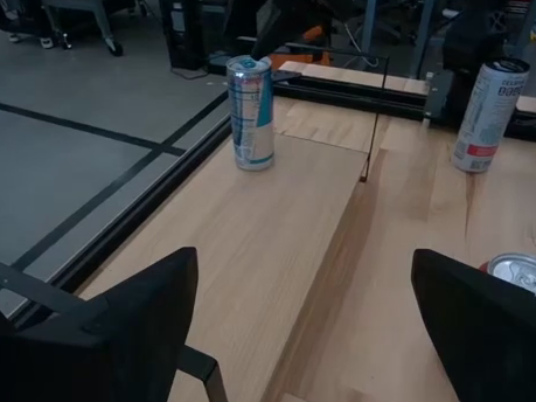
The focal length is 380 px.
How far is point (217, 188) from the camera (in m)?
0.472
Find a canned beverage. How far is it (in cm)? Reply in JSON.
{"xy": [526, 270], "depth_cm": 27.3}
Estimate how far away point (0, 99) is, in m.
2.876
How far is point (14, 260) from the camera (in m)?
1.621
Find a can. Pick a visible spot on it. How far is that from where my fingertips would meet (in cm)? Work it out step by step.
Where the fingertips would meet: at (315, 269), depth ≈ 11.0 cm
Can: at (502, 76), depth ≈ 47.2 cm
Forward = object depth − fingertip depth = 47.2 − 11.0 = 36.2 cm
Right of the fingertips ≈ 27.0 cm
Down from the fingertips ≈ -17.9 cm
Straight-line distance = √(forward² + right² + down²) = √(36.2² + 27.0² + (-17.9)²) = 48.6 cm
